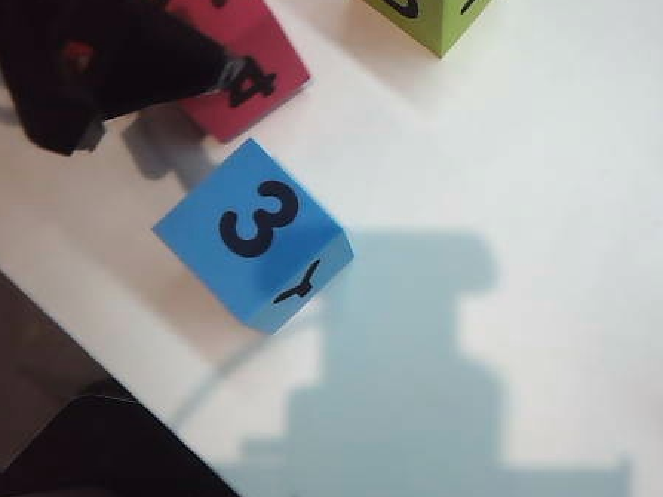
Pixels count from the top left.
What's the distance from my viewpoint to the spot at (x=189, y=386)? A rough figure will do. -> 0.29 metres.
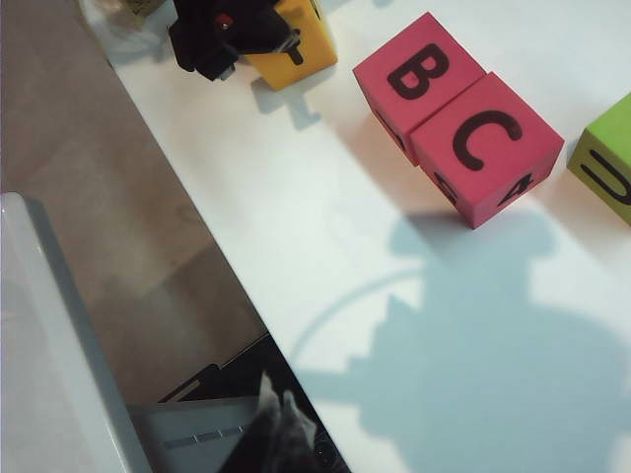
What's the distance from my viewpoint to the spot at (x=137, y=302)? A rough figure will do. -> 1.26 metres.
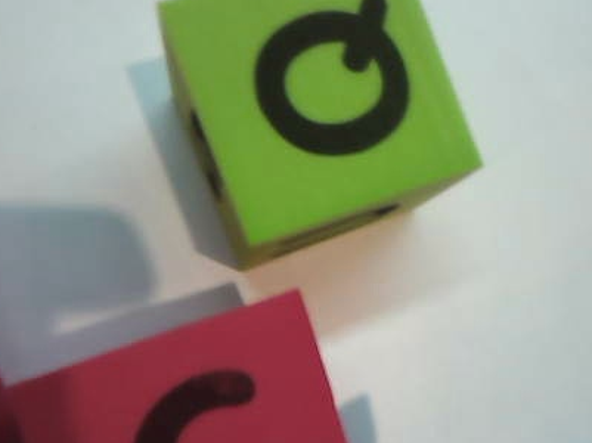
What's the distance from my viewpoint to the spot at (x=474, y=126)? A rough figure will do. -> 0.19 metres.
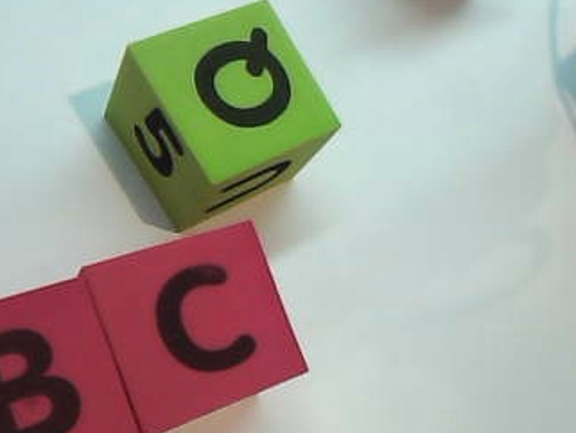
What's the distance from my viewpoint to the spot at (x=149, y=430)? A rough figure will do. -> 0.23 metres.
